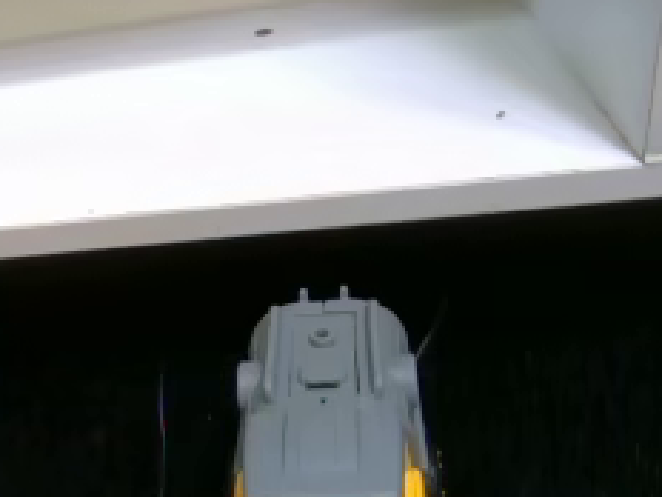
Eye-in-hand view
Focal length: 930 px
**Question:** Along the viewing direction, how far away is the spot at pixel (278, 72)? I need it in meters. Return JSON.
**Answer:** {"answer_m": 0.391}

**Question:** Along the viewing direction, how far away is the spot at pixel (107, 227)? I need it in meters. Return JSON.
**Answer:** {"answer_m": 0.299}

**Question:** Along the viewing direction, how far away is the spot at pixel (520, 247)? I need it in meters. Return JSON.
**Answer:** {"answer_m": 0.431}

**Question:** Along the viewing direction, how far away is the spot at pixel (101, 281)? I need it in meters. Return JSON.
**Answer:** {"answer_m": 0.433}

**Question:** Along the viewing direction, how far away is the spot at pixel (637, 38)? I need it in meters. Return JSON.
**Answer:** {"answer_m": 0.303}

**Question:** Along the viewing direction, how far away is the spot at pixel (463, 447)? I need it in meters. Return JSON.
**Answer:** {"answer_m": 0.331}

